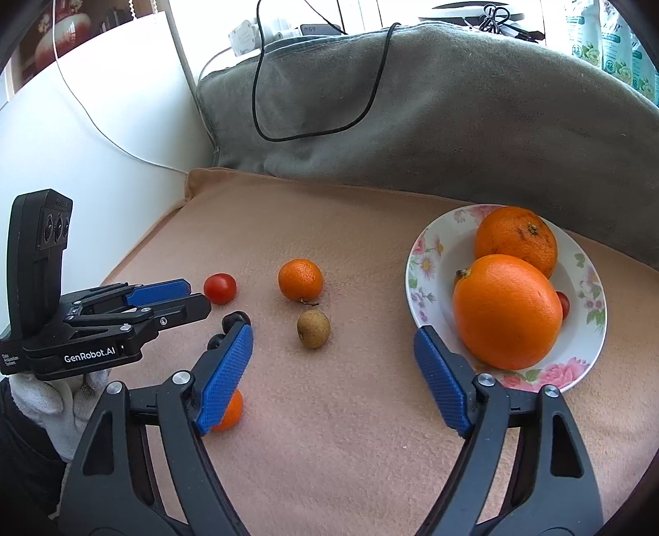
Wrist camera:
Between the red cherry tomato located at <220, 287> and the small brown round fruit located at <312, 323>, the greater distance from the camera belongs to the red cherry tomato.
